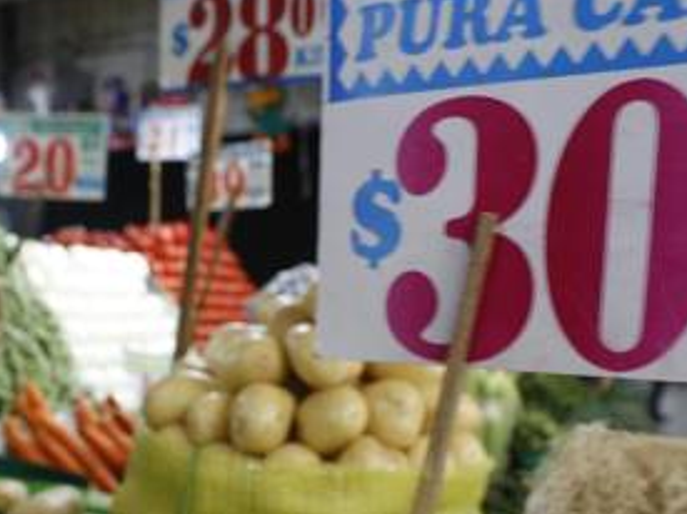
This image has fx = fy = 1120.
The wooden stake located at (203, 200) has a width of 0.02 metres.
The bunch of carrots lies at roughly 1.60 metres from the camera.
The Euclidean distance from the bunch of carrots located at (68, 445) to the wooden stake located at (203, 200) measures 0.55 metres.
